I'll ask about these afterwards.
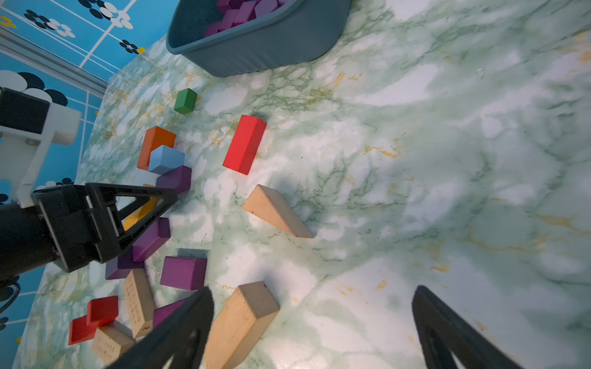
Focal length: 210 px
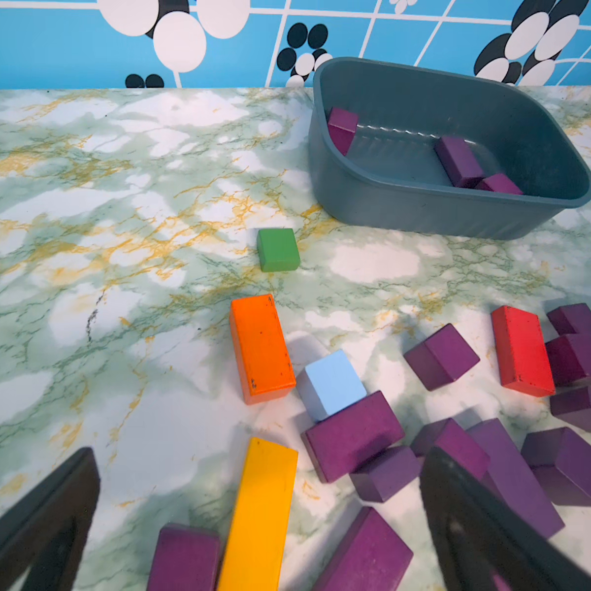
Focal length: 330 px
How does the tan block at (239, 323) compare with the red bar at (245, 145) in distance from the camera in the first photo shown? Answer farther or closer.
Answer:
Closer.
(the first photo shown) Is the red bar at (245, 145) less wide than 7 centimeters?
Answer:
Yes.
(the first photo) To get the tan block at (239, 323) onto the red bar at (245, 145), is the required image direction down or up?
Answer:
Up.
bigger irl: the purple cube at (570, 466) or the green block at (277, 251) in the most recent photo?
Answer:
The purple cube.
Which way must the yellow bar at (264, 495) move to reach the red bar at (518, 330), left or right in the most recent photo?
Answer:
Right.
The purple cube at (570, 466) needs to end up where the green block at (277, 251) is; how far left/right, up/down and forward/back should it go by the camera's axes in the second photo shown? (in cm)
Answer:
17.0 centimeters to the left / 12.7 centimeters up / 6.6 centimeters forward.
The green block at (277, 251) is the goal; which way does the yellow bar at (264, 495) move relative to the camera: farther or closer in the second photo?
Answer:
Farther.
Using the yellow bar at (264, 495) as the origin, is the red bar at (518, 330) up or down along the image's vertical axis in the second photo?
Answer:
Up.
